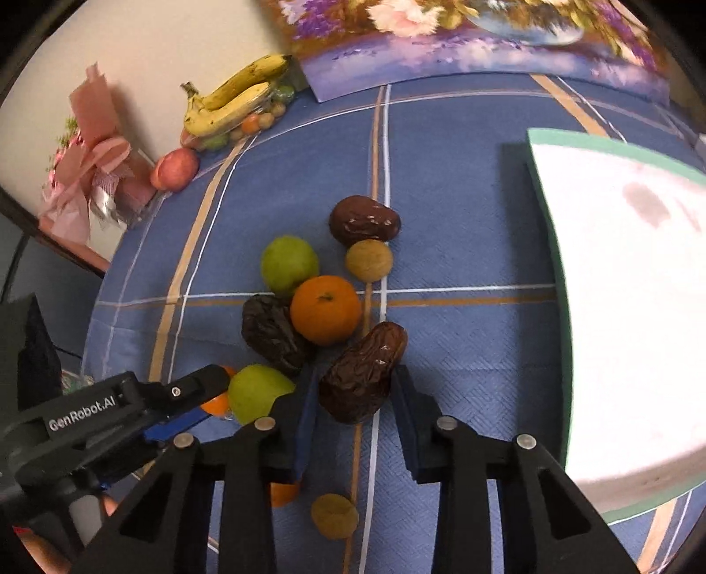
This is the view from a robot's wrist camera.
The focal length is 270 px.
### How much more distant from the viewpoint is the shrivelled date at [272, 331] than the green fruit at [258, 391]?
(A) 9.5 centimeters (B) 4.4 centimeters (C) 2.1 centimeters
(C)

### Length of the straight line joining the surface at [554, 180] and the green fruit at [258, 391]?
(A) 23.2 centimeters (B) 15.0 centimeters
(A)

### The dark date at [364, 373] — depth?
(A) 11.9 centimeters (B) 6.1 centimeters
(A)

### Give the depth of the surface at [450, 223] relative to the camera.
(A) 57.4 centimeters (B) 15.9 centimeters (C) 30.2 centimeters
(B)

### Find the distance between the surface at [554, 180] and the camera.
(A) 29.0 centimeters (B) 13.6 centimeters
(B)

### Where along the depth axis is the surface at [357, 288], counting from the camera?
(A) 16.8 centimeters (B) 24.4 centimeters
(A)

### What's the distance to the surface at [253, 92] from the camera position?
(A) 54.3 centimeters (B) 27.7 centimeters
(B)

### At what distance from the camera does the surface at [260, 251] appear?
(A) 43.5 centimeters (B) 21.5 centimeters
(B)

